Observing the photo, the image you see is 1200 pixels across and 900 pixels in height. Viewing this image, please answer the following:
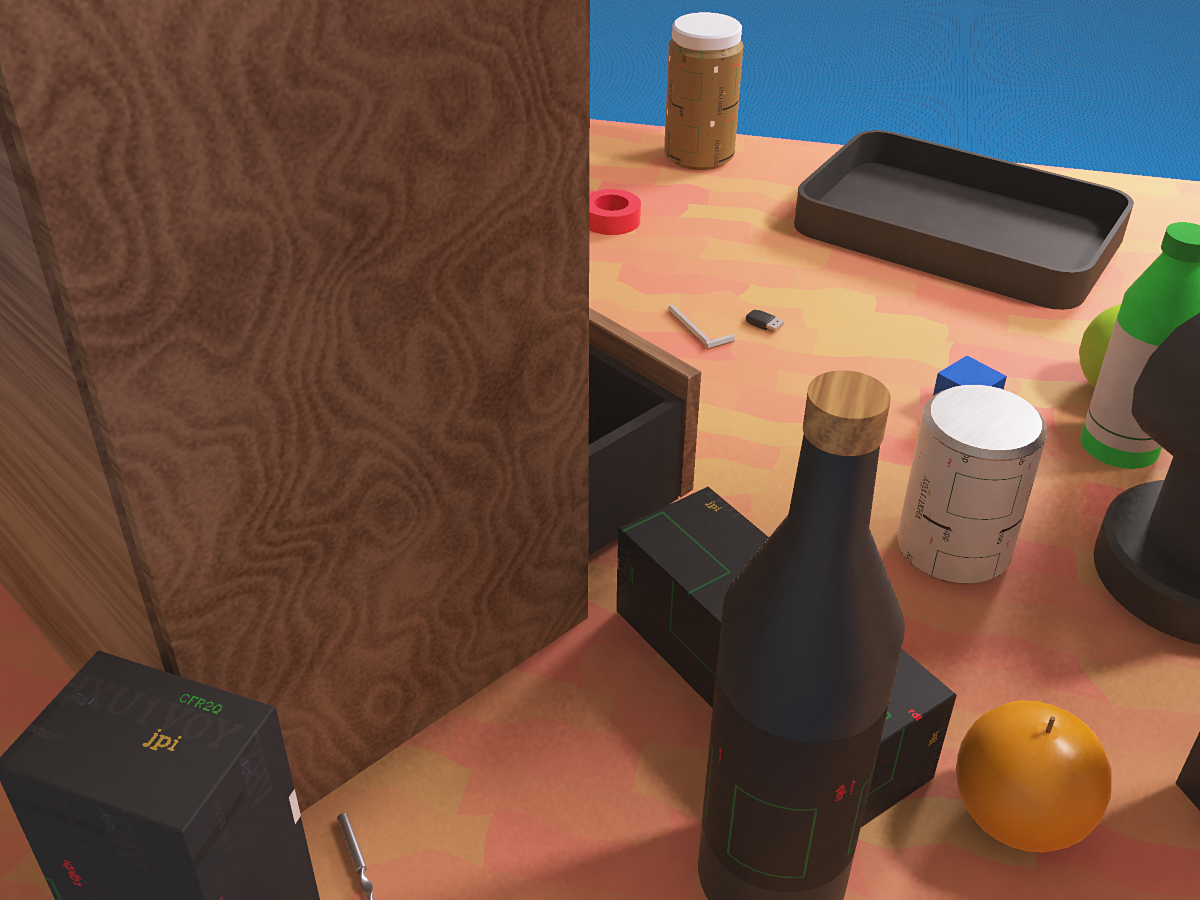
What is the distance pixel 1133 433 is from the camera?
2.907 ft

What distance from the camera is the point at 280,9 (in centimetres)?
44.7

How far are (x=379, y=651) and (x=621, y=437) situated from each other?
0.204m

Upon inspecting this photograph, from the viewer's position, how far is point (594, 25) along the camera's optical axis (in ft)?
12.304

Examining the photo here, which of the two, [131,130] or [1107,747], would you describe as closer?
[131,130]

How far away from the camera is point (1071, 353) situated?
1.020 m

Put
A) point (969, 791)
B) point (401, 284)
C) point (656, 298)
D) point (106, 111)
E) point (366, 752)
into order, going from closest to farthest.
point (106, 111) < point (401, 284) < point (969, 791) < point (366, 752) < point (656, 298)

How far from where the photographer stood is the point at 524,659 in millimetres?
757

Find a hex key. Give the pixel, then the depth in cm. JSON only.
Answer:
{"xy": [698, 333], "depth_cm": 102.8}

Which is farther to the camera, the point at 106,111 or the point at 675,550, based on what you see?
the point at 675,550

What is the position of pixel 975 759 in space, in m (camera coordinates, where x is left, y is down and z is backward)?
(-0.190, 0.156, -0.639)

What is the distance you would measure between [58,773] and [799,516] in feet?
1.005

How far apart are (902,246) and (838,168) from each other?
0.152 m

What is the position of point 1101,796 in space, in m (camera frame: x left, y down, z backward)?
(-0.247, 0.171, -0.624)

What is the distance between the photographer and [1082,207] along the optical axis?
1.191 metres

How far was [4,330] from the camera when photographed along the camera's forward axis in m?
0.515

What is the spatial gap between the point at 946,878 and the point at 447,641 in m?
0.288

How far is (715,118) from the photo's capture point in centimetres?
123.3
